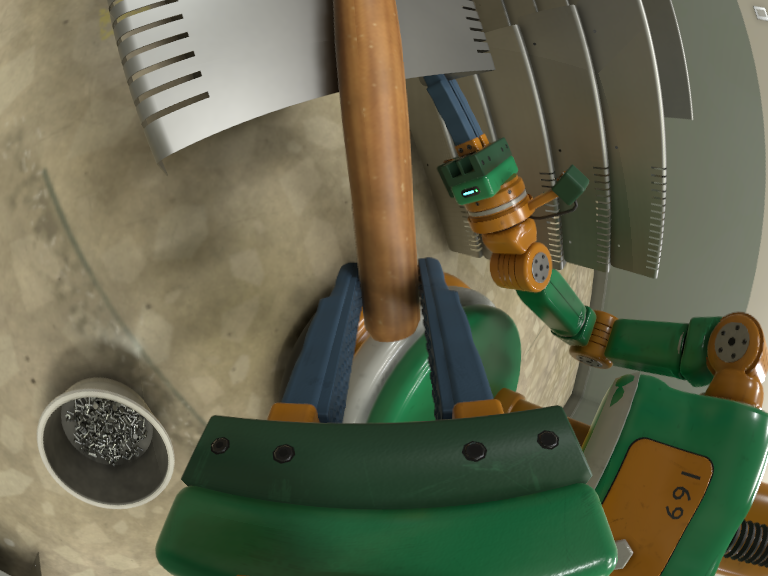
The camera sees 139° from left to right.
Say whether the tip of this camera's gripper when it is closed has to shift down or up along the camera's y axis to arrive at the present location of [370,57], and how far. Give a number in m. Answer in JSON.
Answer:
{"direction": "up", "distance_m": 0.088}

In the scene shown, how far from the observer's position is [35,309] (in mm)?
194

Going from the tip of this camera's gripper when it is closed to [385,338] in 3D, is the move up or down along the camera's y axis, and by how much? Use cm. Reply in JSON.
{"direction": "down", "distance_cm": 3.1}

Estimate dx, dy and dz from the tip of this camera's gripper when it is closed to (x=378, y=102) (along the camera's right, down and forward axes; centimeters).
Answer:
(-0.6, -6.8, -5.4)

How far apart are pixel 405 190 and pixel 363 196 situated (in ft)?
0.062

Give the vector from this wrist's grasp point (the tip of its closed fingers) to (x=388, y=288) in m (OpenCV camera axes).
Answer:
(-0.002, 0.007, -0.027)

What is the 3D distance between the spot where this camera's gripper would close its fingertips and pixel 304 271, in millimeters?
285

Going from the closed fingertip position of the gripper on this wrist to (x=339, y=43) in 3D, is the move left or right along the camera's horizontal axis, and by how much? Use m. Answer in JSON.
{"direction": "left", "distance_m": 0.023}

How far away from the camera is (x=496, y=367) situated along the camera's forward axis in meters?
0.443

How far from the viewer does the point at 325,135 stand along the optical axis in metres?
0.404

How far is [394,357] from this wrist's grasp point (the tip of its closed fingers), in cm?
19.6

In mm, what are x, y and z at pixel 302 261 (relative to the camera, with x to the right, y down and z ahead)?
(-112, -36, 424)

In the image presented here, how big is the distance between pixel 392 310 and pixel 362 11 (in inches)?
5.37

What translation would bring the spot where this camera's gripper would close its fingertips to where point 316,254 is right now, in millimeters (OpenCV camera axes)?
(-98, -40, 268)

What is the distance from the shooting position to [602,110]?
0.275m

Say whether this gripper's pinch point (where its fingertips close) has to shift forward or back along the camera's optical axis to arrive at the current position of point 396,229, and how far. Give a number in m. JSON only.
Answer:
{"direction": "back", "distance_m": 0.034}

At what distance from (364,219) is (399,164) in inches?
1.10

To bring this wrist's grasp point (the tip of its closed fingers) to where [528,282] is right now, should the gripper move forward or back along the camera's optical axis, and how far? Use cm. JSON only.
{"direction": "forward", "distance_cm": 11.9}

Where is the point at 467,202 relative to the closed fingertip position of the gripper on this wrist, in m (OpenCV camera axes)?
(0.071, -0.069, 0.101)

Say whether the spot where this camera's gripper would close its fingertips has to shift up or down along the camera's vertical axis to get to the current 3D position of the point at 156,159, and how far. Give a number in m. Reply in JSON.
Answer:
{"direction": "up", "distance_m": 0.040}
